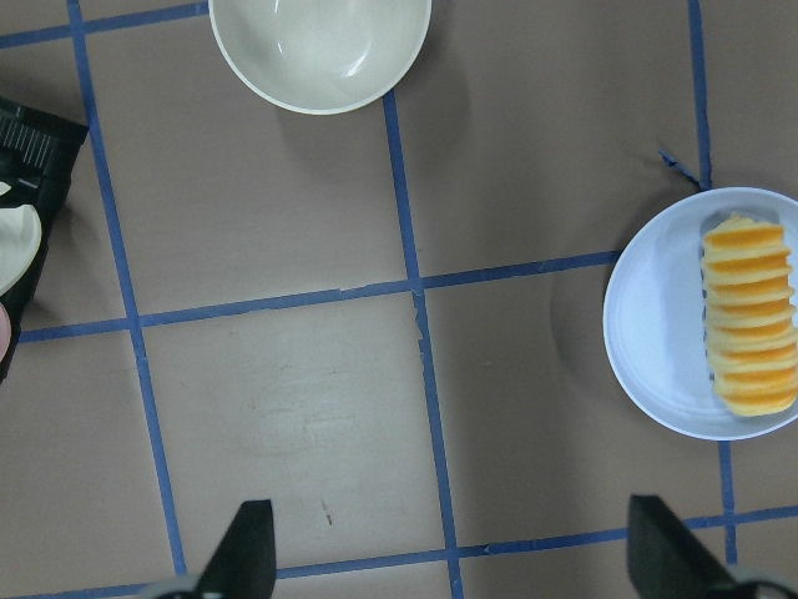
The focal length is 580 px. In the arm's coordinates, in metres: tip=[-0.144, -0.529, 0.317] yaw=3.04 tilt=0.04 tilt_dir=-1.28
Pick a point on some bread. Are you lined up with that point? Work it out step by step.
Bread: at (752, 336)
Where the gripper would land: (426, 339)
Error right in the image ≈ 0.244 m
Error up in the image ≈ 0.004 m
Image right, in the arm's axes = (cos(yaw), sin(yaw)) = (cos(3.04), sin(3.04)) = (-0.995, 0.101)
Image up, in the arm's axes = (-sin(yaw), cos(yaw)) = (-0.101, -0.995)
Move = error right × image right + error up × image up = 0.244 × (-0.995, 0.101) + 0.004 × (-0.101, -0.995) = (-0.243, 0.021) m
Goal = tip + move = (-0.144, -0.529) + (-0.243, 0.021) = (-0.387, -0.508) m
Distance to move = √((-0.243)² + 0.021²) = 0.244 m
Lined up (within 0.02 m)? 0.244 ≥ 0.02, so no
